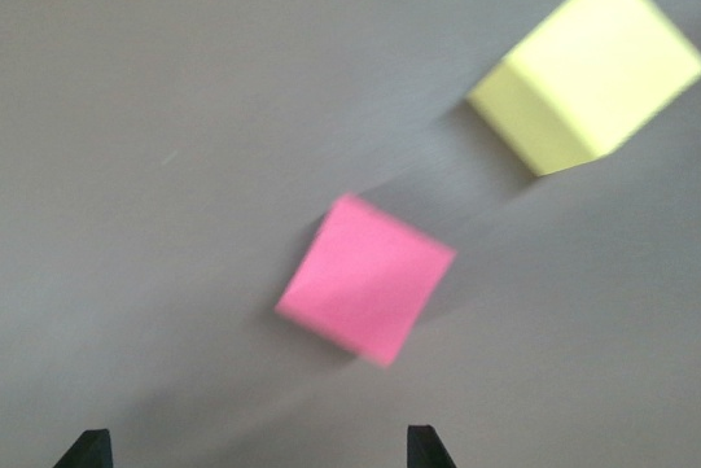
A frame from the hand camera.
> Which side edge of the image is the pink block near (366, 278) not nearer to than the yellow block near (608, 60), left or right?
Options: right | left
right
> If the pink block near (366, 278) were pushed toward the left edge of the photo, would it get horizontally farther from the yellow block near (608, 60)?
Options: no | yes
yes
